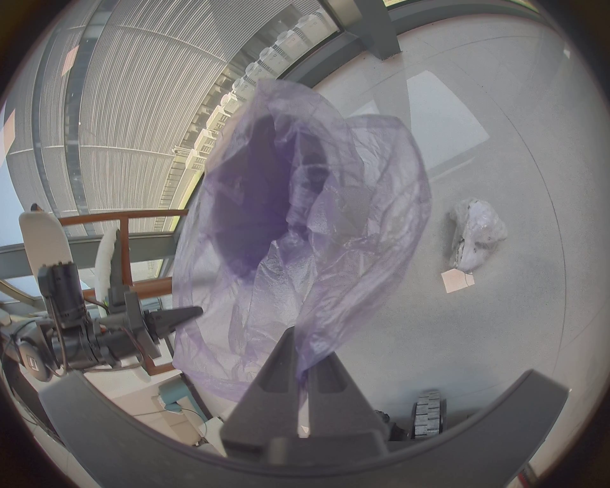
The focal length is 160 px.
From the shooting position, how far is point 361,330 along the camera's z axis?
0.347 metres

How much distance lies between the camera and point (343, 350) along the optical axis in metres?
0.374
